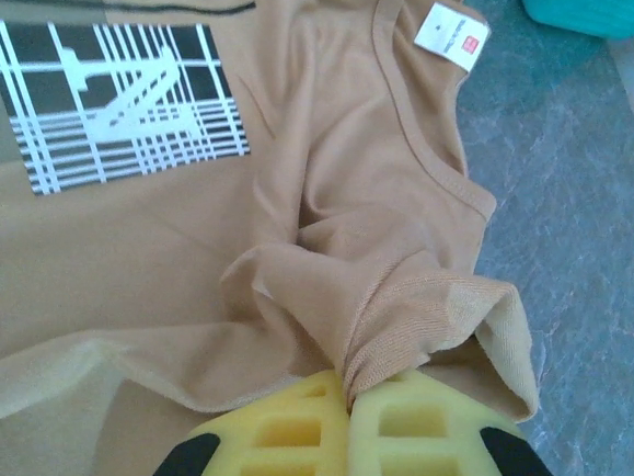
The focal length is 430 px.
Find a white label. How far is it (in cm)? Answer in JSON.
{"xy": [450, 37], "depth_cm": 23.6}
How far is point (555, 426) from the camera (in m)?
0.254
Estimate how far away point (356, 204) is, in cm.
19.3
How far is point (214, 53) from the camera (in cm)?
17.4
